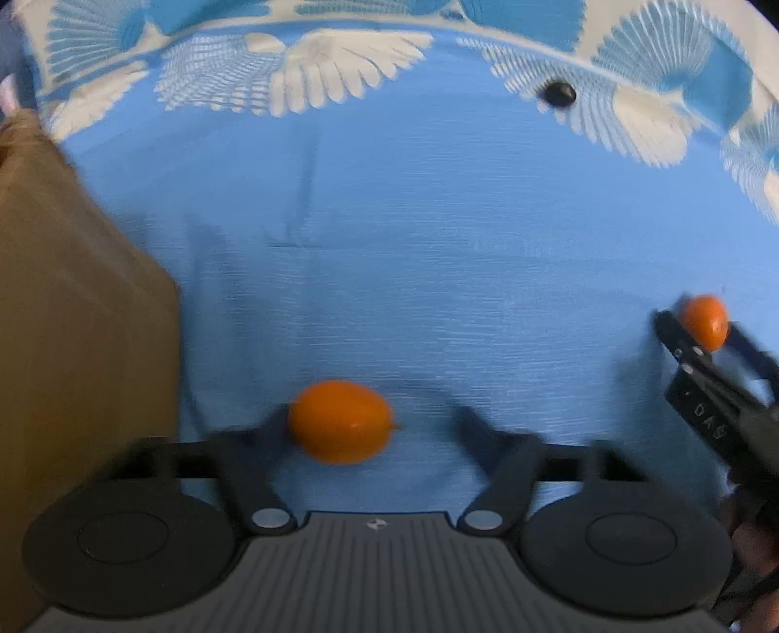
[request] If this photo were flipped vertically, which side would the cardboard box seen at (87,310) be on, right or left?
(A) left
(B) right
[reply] (A) left
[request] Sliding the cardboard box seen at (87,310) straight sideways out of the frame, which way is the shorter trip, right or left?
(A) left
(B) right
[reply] (A) left
